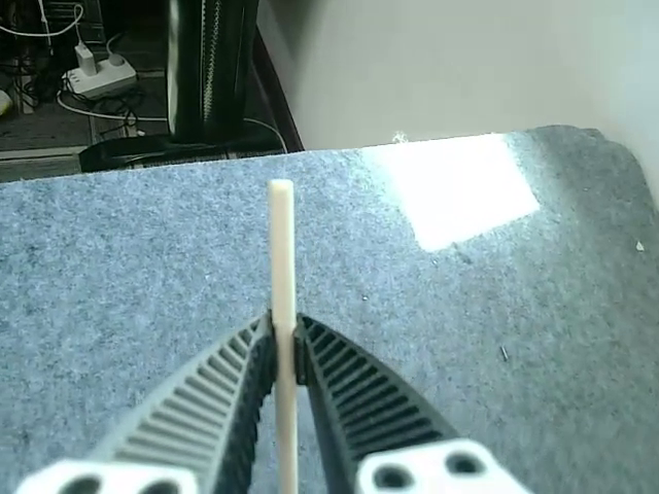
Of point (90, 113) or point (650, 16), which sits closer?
point (650, 16)

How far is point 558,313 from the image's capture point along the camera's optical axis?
336 millimetres

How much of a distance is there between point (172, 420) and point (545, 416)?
0.28 meters

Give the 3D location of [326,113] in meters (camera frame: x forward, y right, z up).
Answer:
(1.042, -0.003, 0.307)

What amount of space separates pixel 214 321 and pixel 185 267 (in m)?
0.04

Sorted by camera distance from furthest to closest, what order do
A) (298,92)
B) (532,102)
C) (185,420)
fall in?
(298,92) → (532,102) → (185,420)

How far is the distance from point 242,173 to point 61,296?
142mm

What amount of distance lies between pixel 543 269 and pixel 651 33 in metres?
0.25

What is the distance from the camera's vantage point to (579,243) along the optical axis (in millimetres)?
369

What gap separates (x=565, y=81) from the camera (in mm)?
496

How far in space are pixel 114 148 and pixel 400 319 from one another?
34.41 inches

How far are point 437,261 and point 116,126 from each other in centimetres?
120.4

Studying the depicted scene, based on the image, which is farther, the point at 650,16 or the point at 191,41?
the point at 191,41

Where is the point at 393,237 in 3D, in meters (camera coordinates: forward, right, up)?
(0.340, 0.048, 0.010)

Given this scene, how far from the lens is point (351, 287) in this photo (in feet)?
1.03

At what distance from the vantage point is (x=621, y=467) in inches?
11.41

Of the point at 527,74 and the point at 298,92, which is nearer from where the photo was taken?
the point at 527,74

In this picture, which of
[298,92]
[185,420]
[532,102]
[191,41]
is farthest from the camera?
[298,92]

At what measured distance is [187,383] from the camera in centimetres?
9.6

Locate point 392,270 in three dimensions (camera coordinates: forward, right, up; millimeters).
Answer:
(327, 46, -14)

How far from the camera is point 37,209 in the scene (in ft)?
0.98

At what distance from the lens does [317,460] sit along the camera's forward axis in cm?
26.2

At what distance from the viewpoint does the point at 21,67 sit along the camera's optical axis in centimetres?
129.7
